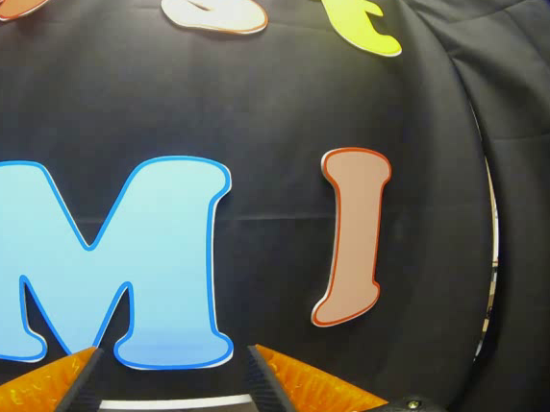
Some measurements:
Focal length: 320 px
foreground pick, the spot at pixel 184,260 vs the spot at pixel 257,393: The spot at pixel 257,393
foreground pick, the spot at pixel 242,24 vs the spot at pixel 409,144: The spot at pixel 242,24
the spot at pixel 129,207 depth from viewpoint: 30.1 cm
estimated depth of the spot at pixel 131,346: 28.1 cm
